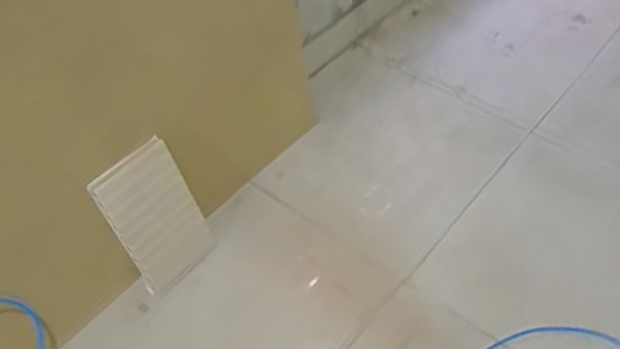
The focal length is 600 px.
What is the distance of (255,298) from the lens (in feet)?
5.599

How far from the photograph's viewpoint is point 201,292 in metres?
1.704

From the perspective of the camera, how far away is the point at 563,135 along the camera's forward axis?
6.837 ft

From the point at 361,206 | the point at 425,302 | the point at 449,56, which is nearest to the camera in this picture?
the point at 425,302

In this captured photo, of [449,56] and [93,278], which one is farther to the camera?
[449,56]

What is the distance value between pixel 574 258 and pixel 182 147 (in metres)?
1.159

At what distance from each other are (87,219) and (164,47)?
47.4 cm

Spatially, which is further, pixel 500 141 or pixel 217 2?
pixel 500 141

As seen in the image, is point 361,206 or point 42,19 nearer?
point 42,19

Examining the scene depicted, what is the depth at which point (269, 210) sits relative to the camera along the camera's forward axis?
6.126ft

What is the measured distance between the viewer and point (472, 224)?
1.841 metres

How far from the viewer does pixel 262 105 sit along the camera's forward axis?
1.755 m

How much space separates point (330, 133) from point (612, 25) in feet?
4.413

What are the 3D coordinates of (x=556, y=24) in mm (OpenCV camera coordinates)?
(1027, -625, 2512)

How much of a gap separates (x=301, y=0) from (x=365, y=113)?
0.462 meters

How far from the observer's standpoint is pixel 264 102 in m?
1.752

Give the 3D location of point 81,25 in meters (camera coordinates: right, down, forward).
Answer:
(-0.502, -0.326, 1.324)

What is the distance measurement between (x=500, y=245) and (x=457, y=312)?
0.284 meters

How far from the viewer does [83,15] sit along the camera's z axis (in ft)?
4.320

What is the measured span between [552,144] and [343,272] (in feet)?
2.910

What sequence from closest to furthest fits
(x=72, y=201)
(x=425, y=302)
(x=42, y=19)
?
1. (x=42, y=19)
2. (x=72, y=201)
3. (x=425, y=302)

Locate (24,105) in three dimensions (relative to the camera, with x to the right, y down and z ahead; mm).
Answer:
(-611, -148, 1294)

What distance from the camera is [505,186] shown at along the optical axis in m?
1.951
